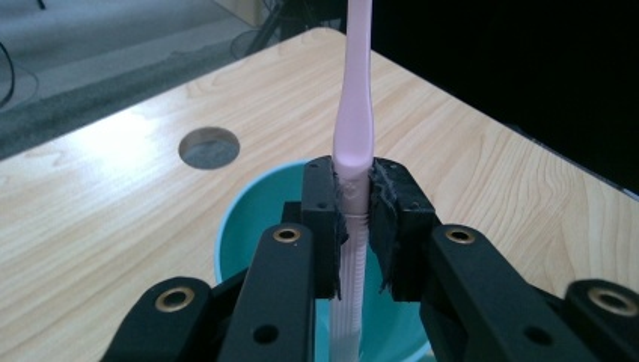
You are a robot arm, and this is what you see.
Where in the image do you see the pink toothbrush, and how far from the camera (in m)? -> (354, 119), 0.09m
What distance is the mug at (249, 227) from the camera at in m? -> 0.15
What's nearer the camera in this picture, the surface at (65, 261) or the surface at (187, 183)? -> surface at (65, 261)
